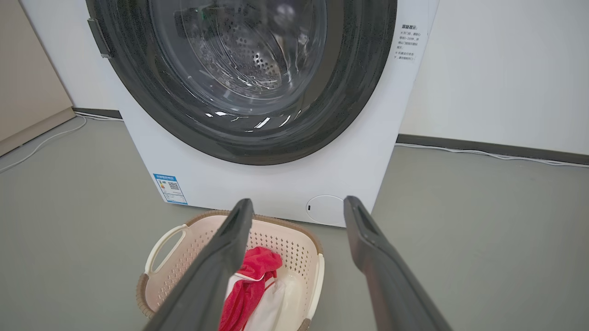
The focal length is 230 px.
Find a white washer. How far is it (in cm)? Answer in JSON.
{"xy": [273, 132], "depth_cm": 44.1}
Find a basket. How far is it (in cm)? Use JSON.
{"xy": [277, 235], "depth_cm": 46.7}
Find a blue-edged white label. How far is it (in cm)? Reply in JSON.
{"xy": [168, 185], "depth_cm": 62.2}
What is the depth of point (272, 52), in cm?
39.7
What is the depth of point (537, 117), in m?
0.781
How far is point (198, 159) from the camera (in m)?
0.537
